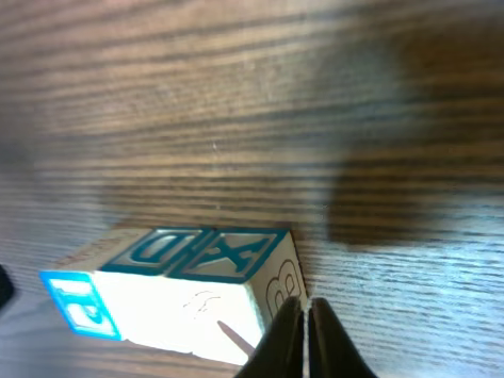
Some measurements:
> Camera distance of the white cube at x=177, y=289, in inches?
About 4.0 inches
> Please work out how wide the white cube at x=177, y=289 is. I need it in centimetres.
About 4.2 centimetres
